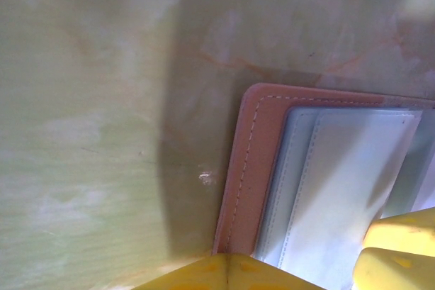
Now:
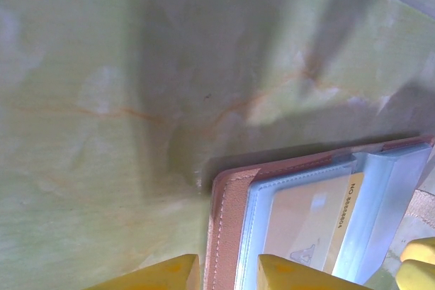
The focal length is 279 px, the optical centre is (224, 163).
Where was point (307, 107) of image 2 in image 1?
[390, 76]
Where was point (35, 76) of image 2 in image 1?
[172, 15]
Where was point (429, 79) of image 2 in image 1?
out of view
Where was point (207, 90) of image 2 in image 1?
[312, 48]
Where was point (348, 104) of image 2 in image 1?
[426, 77]
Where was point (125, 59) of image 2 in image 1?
[249, 5]
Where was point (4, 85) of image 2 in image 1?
[145, 21]
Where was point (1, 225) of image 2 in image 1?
[119, 175]
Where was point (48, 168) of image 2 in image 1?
[167, 116]
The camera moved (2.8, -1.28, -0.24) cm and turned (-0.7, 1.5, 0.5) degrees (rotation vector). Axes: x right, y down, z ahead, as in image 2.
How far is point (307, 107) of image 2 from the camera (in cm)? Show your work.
Match in image 1: (390, 76)
Lens distortion: small
With the camera's turn undone = (390, 76) rotated by (0.7, -1.5, -0.5) degrees = (380, 72)
Parallax in x = 380 - 307 = 73 px
Pixels from centre = 380 - 224 = 156 px
Depth = (focal length × move right - pixels from centre × move ahead) / parallax = (279 × 2.8 - 156 × (-0.24)) / 73 = (781.2 - (-37.44)) / 73 = 818.64 / 73 = 11.2 cm
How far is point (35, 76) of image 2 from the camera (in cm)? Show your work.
Match in image 1: (172, 15)
Lens distortion: small
With the camera's turn undone = (172, 15) rotated by (0.7, -1.5, -0.5) degrees = (163, 10)
Parallax in x = 163 - 35 = 128 px
Pixels from centre = 163 - 224 = -61 px
Depth = (focal length × move right - pixels from centre × move ahead) / parallax = (279 × 2.8 - (-61) × (-0.24)) / 128 = (781.2 - 14.64) / 128 = 766.56 / 128 = 6.0 cm
